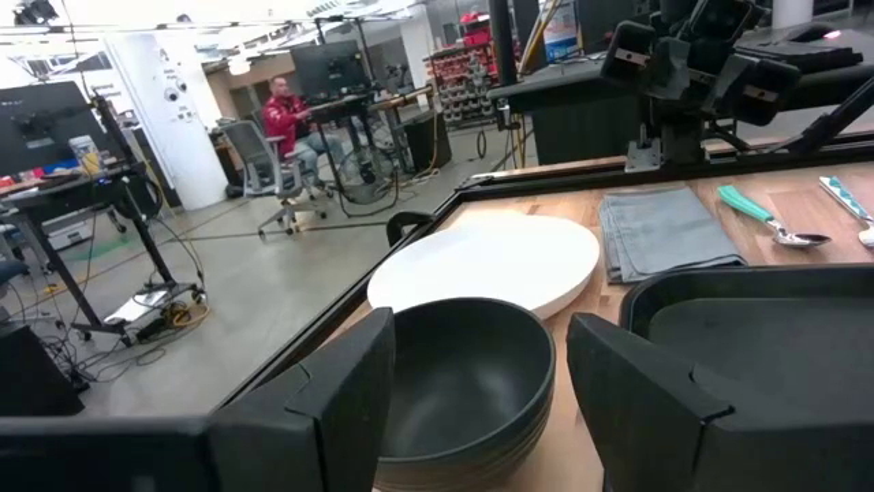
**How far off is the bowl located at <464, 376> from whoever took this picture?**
The scene depth at the bowl located at <464, 376> is 31.6cm.

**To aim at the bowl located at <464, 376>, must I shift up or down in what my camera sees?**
The gripper, to aim squarely at the bowl located at <464, 376>, must move in the image down.

